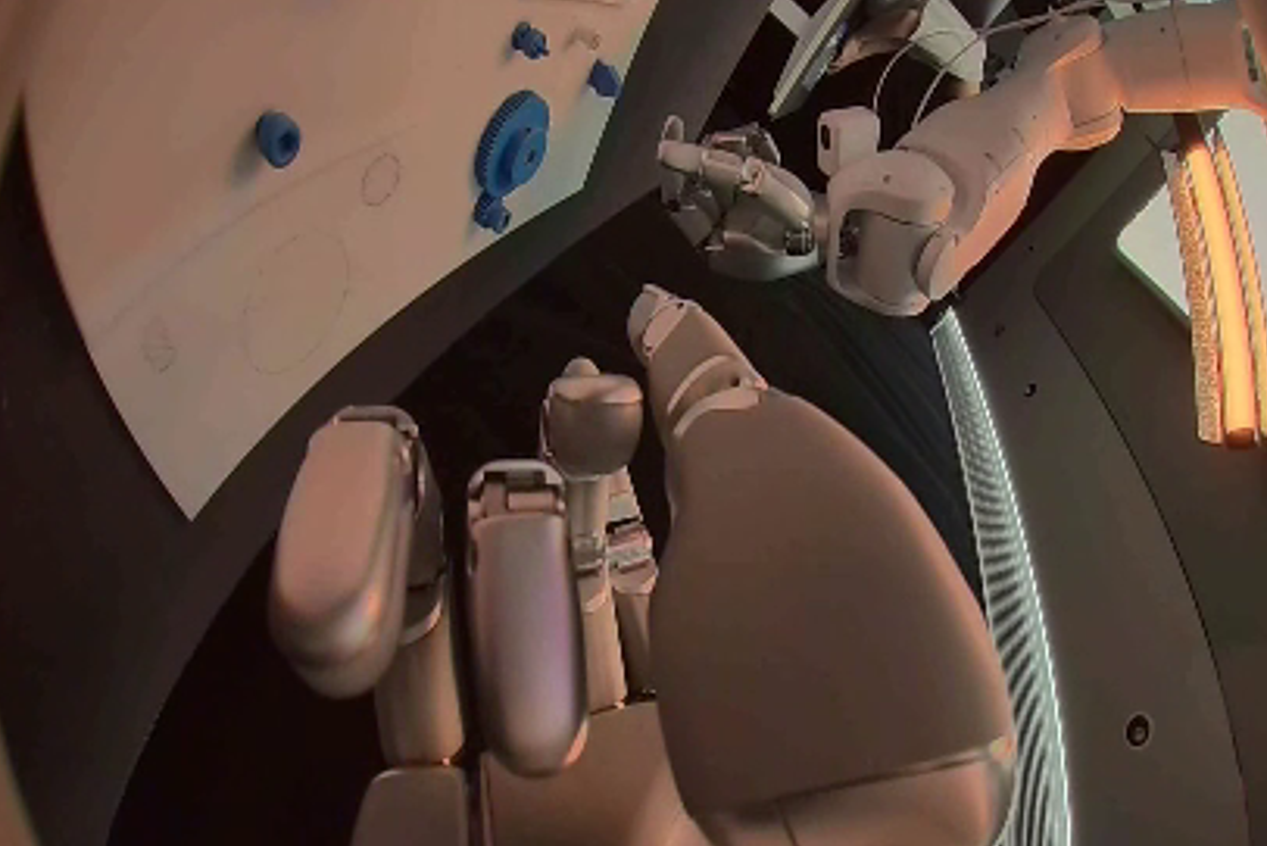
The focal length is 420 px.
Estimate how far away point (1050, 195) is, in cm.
209.5
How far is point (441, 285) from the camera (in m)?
0.28
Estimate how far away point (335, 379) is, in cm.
20.7
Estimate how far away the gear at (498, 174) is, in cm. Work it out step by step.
Real size ≈ 8.0 cm
Opposite edges: (474, 224), (537, 98)
Size in pixels = sqrt((537 - 474)^2 + (224 - 98)^2) = 141 px
Distance from the camera = focal length * real size / size in pixels = 420 * 8.0 / 141 = 23.8 cm
